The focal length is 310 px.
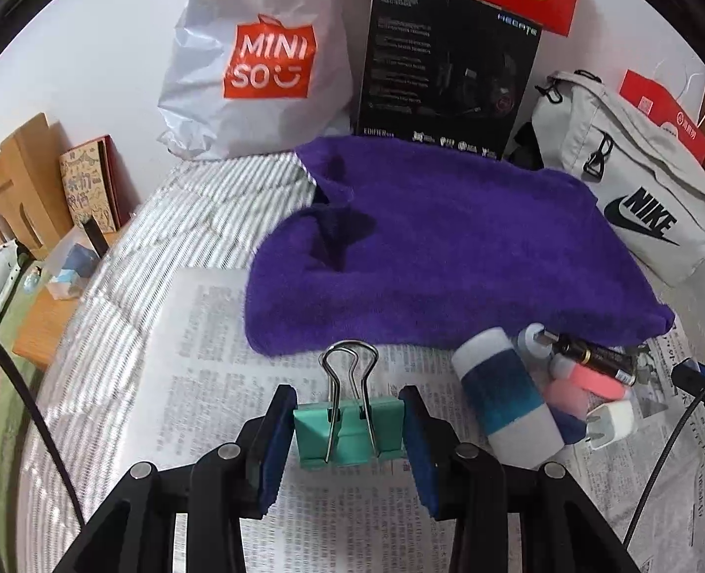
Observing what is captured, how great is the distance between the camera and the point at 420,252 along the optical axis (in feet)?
0.739

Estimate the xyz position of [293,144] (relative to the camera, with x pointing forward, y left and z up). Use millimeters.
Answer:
(327, 68, 170)

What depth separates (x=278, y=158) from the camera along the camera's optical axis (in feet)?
1.078

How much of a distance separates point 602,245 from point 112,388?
0.470m

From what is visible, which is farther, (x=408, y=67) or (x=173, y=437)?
(x=408, y=67)

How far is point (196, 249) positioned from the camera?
0.220 m

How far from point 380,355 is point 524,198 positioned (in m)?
0.274

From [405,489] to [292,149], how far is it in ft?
1.158

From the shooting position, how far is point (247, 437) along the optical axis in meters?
0.076

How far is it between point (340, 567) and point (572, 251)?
33.4 centimetres

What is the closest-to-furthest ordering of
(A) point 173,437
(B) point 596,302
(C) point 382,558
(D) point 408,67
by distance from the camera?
(C) point 382,558
(A) point 173,437
(B) point 596,302
(D) point 408,67

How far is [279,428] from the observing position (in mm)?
82

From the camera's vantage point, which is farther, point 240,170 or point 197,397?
point 240,170

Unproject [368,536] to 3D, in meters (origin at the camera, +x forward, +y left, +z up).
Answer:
(0.102, -0.008, -0.111)

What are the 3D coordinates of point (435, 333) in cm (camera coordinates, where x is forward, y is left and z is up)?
(16.9, -4.8, -2.7)

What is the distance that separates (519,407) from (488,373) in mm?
24

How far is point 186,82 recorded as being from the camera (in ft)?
0.790

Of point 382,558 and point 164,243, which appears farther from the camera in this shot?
point 164,243

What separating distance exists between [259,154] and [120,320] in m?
0.246

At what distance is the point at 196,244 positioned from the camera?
0.224 meters

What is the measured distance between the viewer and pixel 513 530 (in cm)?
9.9

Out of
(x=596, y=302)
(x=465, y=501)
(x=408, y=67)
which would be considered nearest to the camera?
(x=465, y=501)

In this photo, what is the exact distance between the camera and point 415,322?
0.541 feet
